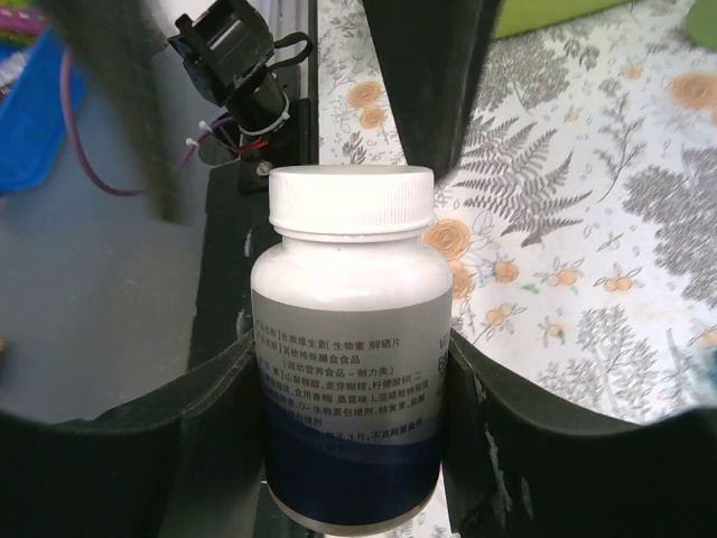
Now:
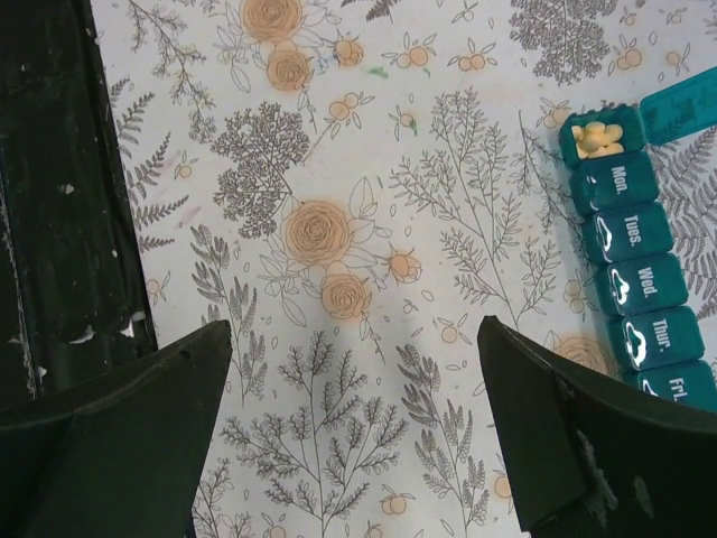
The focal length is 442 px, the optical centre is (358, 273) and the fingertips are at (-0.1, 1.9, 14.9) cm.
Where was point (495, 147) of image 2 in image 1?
[644, 362]
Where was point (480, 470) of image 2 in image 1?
out of view
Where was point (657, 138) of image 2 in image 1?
out of view
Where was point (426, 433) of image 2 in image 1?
out of view
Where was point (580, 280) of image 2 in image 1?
out of view
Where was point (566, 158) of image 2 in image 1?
out of view
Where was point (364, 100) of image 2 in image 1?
[517, 310]
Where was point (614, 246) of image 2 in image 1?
out of view
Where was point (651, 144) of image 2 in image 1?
out of view
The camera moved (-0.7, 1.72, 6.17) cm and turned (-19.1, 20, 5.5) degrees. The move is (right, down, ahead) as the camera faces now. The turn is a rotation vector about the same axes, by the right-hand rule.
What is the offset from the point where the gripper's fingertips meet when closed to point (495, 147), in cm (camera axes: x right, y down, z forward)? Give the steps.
Match in image 1: (644, 362)
Lens distortion: small
Corrected for the turn = (644, 362) rotated by (19.1, -20, -5.5) degrees = (458, 193)
Shift in y = 193 - 147 = 46 px
Pixels from centre = 193 - 273 = -80 px
Depth = (focal length · move down - pixels from centre · move ahead) / shift = (442 · 1.72 - (-80) · 6.17) / 46 = (760.24 - (-493.6)) / 46 = 1253.84 / 46 = 27.3 cm
Right of the camera = (x - centre x) · depth / focal length = (495 - 358) · 27.3 / 442 = 8.5 cm
Down from the camera = (y - centre y) · depth / focal length = (147 - 273) · 27.3 / 442 = -7.8 cm
Offset = (right, down, depth) - fingertips = (8.5, -7.8, 27.3) - (-0.1, 1.9, 14.9) = (8.6, -9.7, 12.4) cm
Would closing now pinch that exact spot? no
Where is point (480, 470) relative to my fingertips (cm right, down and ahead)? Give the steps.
Match in image 1: out of view, so can't triangulate
Estimated depth ≈ 24.5 cm
Right of the camera = (x - centre x) · depth / focal length = (480 - 358) · 24.5 / 442 = 6.8 cm
Down from the camera = (y - centre y) · depth / focal length = (470 - 273) · 24.5 / 442 = 10.9 cm
Offset = (right, down, depth) - fingertips = (6.8, 10.9, 24.5) - (-0.1, 1.9, 14.9) = (6.9, 9.0, 9.6) cm
Would closing now pinch that exact spot? no
